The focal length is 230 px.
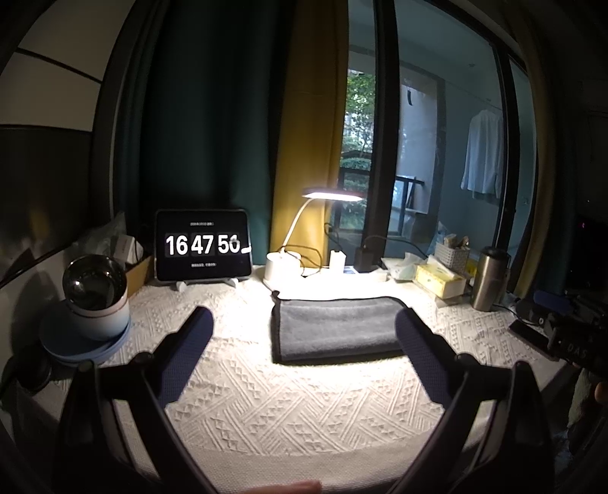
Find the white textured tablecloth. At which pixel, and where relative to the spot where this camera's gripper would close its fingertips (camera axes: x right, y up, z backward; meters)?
(243, 402), offset (-0.077, -0.168, -0.115)

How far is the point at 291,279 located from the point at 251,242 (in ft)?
0.527

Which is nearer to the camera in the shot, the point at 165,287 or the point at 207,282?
the point at 165,287

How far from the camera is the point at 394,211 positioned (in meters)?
2.563

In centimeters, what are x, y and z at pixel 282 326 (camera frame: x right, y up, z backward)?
(-3.7, -14.5, -39.7)

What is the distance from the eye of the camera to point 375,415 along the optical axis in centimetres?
23.6

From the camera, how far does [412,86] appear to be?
1857mm

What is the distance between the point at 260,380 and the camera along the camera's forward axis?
28.9cm

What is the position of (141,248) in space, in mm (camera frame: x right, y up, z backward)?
(-384, -8, -459)

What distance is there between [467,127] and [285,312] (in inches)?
98.26

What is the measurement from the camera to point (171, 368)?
6.6cm

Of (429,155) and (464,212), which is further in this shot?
(429,155)

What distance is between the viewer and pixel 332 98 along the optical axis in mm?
507

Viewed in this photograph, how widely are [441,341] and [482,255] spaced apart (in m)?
0.574

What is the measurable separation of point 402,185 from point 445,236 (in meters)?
1.924

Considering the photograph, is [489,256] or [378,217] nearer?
[489,256]

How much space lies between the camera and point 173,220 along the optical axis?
0.520m

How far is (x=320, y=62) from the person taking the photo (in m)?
0.466
